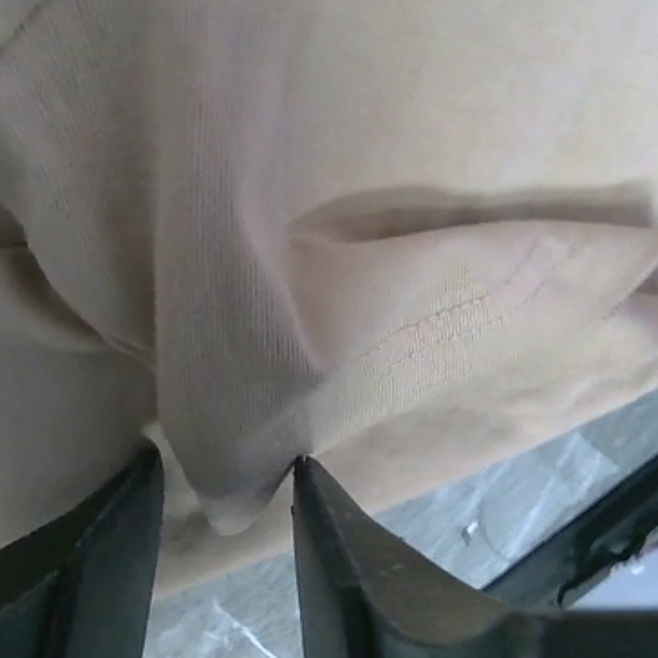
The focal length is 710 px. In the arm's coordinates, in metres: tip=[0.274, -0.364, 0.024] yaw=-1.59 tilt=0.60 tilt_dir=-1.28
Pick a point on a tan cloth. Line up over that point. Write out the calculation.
Tan cloth: at (396, 210)
Spot straight below the gripper: (224, 469)
Gap right in the image ≈ 0.037 m
Gap up in the image ≈ 0.051 m
Image right, in the arm's axes = (cos(yaw), sin(yaw)) = (cos(-1.59), sin(-1.59)) = (-0.019, -1.000)
Image up, in the arm's axes = (-sin(yaw), cos(yaw)) = (1.000, -0.019)
Move = gap right × image right + gap up × image up = 0.037 × (-0.019, -1.000) + 0.051 × (1.000, -0.019) = (0.050, -0.038) m
Goal = tip + move = (0.274, -0.364) + (0.050, -0.038) = (0.324, -0.402) m
Distance to move = √(0.050² + (-0.038)²) = 0.063 m
Already lined up (within 0.02 m)? 0.063 ≥ 0.02, so no
